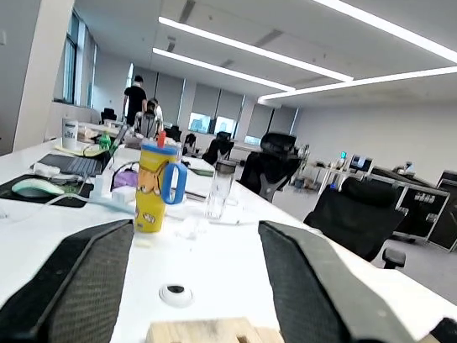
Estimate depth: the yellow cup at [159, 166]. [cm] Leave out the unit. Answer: 56.3
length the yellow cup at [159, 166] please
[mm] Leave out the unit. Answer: 207
